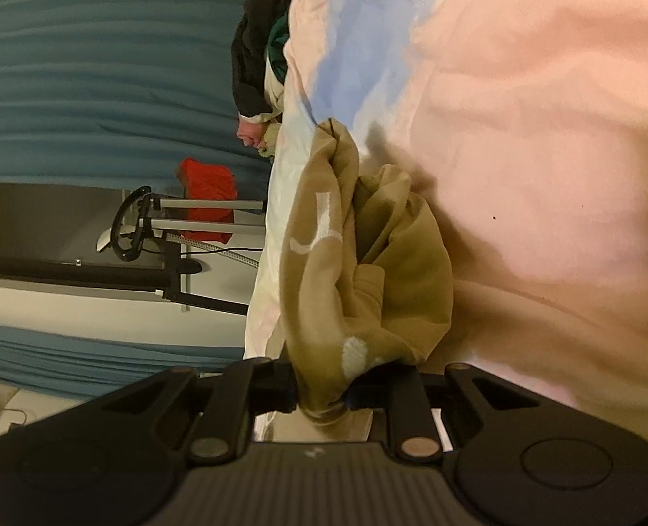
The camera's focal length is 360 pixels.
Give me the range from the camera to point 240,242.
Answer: approximately 1.49 metres
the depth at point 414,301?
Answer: approximately 0.13 metres
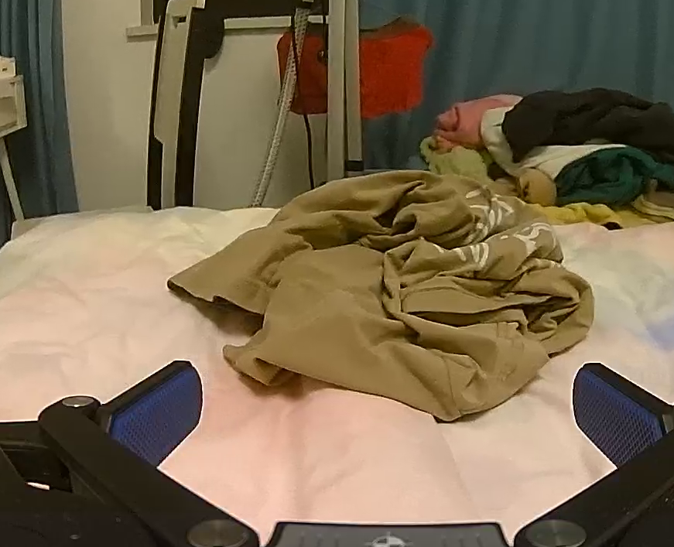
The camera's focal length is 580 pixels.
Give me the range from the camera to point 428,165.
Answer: approximately 1.40 metres
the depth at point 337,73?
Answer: approximately 1.03 metres
